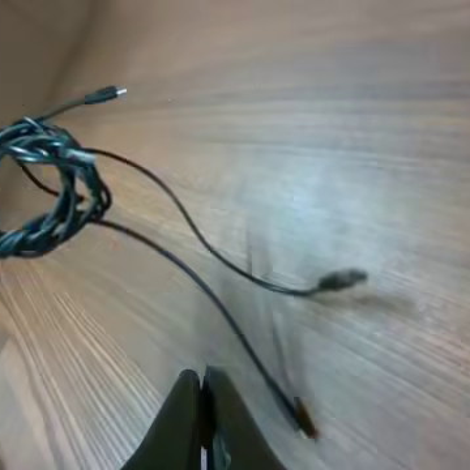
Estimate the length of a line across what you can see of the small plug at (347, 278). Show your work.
Real size ≈ 3.3 cm
Edges: (318, 284), (368, 274)
Apparent size = √((368 − 318)² + (284 − 274)²) = 51 px
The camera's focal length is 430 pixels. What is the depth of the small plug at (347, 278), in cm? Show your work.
Distance from the camera = focal length × real size / apparent size = 430 × 3.3 / 51 = 27.8 cm
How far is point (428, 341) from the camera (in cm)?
22.6
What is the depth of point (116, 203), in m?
0.516
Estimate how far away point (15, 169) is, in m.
0.859
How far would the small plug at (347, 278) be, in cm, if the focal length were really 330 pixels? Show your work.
Distance from the camera = focal length × real size / apparent size = 330 × 3.3 / 51 = 21.4 cm
